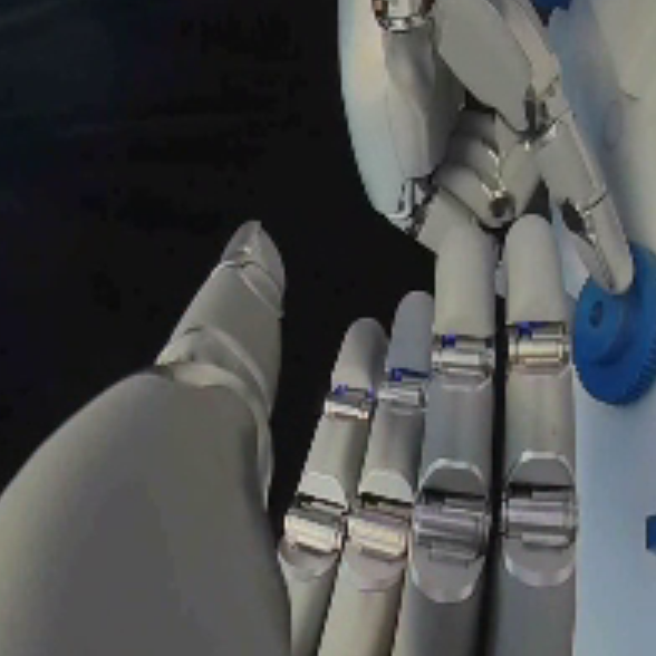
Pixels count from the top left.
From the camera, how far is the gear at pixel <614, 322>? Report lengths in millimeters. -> 196 millimeters.
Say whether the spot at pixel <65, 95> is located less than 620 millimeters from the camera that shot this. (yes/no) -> No.
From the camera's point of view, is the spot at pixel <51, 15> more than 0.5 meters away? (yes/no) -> Yes.
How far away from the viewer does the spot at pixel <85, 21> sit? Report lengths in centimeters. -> 91.1 centimeters.
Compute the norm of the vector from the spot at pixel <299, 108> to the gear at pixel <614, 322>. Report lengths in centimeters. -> 64.9 centimeters.
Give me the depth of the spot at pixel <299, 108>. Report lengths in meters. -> 0.751 meters.
